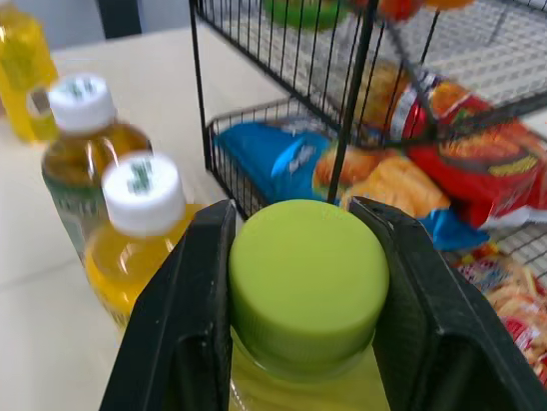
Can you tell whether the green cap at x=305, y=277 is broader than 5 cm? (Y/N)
N
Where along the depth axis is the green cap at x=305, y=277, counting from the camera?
71 mm
